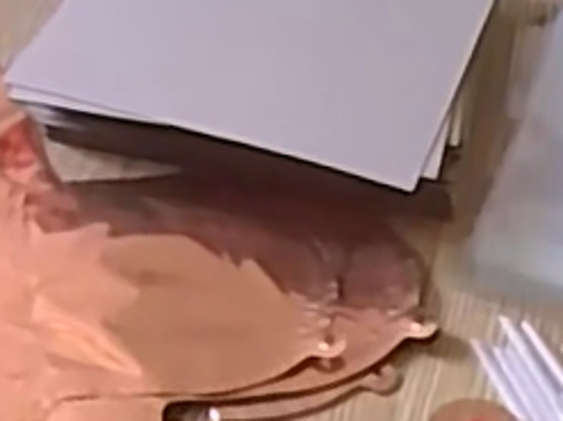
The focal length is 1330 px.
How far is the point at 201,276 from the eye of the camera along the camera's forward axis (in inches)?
22.27

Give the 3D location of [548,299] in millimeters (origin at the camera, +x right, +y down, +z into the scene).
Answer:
(113, 38, 571)

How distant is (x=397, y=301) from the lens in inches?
22.09

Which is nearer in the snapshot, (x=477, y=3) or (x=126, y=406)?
(x=126, y=406)

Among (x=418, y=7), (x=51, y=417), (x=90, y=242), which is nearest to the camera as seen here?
(x=51, y=417)

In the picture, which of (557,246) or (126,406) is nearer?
(126,406)

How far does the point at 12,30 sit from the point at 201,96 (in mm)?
145

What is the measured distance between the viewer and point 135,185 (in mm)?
610

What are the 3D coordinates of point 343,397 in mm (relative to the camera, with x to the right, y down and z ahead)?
(24, 74, 530)

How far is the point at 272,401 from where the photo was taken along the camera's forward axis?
52.5cm

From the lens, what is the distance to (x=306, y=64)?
2.072 feet

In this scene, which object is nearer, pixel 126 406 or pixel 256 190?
pixel 126 406

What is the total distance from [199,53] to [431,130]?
0.118 metres

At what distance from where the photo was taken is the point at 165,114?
1.970 ft

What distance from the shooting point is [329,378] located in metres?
0.534

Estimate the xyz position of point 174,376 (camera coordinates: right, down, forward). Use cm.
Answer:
(-4.2, 6.6, 52.7)

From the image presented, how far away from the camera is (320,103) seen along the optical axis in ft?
2.014

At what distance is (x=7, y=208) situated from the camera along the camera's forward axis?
59.6cm

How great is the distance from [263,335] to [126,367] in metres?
0.058

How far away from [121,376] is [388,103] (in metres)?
0.184

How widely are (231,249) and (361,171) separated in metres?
0.066

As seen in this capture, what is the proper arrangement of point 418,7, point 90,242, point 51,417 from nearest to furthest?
1. point 51,417
2. point 90,242
3. point 418,7

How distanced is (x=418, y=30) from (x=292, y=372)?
199 mm
